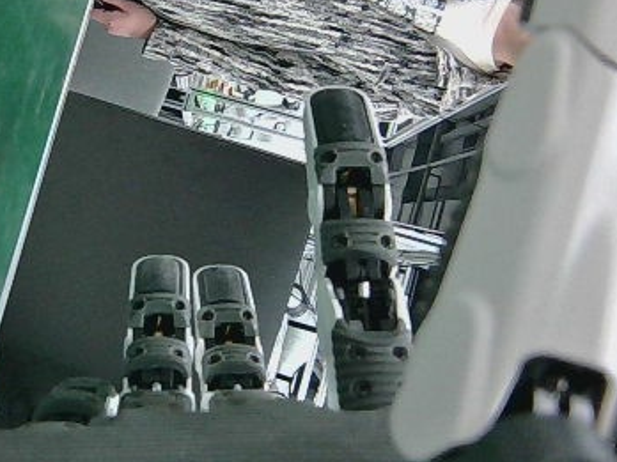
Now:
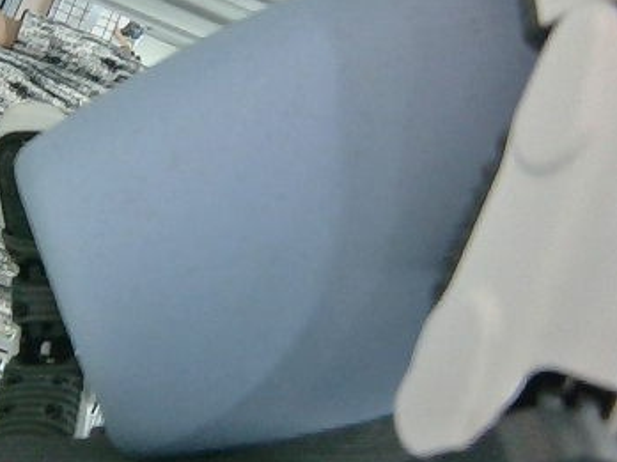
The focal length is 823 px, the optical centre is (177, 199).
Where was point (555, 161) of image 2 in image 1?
moved
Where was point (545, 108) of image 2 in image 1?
moved
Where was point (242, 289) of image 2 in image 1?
out of view
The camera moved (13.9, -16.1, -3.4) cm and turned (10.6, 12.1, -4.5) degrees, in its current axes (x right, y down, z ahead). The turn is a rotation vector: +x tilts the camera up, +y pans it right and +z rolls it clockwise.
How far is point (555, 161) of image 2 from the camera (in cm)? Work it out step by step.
In image 1: it moved, so can't triangulate
Depth ≈ 6.6 cm
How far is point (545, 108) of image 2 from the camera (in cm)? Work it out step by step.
In image 1: it moved, so can't triangulate
Depth ≈ 6.9 cm
